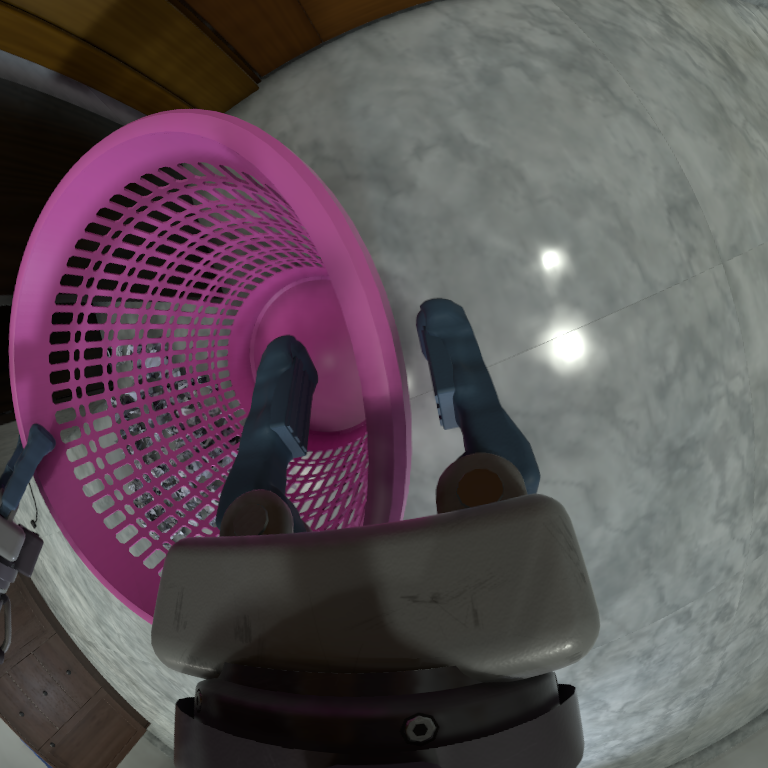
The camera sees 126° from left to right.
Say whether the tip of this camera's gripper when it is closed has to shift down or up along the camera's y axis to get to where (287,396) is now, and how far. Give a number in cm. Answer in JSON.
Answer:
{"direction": "down", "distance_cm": 1.7}

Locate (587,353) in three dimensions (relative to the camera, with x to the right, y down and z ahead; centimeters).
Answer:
(25.5, -3.8, 38.8)

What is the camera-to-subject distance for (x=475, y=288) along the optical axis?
40.4cm

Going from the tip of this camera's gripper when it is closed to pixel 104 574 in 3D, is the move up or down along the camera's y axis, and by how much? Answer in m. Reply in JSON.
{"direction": "down", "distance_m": 0.159}

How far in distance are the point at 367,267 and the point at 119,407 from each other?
309mm

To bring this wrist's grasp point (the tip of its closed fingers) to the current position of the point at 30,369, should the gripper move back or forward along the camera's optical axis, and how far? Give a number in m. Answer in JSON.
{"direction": "forward", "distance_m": 0.058}

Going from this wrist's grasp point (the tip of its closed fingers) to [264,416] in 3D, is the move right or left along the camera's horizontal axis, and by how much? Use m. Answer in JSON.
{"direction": "left", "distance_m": 0.027}

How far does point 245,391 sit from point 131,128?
1.233 feet

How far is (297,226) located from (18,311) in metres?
0.232

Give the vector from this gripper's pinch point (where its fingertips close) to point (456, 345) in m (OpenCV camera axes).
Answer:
(0.028, 0.003, -0.025)

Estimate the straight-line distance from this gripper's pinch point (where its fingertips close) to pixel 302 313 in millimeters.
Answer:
351

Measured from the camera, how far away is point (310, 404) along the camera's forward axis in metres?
0.115

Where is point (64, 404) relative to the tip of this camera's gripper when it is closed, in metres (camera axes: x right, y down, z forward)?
(-0.271, 0.032, 0.093)

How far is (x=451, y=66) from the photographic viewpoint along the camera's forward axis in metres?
0.348

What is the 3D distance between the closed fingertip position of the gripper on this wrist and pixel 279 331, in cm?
36.8

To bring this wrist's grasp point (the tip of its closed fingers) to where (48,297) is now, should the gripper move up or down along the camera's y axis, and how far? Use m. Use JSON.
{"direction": "up", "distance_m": 0.053}

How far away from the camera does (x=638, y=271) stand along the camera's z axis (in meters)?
0.354

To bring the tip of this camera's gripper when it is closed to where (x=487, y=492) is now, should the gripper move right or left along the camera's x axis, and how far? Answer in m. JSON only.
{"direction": "right", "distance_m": 0.027}

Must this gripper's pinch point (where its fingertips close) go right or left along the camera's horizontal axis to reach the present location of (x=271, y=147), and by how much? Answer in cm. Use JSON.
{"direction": "left", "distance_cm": 3.2}

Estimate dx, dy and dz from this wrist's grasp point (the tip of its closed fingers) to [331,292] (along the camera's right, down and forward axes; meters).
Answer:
(-0.060, -0.104, 0.314)
